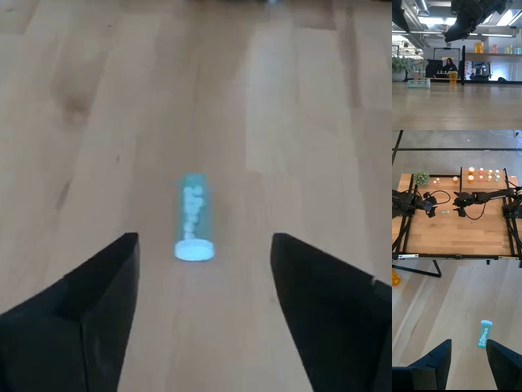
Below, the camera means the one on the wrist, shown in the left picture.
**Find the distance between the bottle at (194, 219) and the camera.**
around 24.9 centimetres

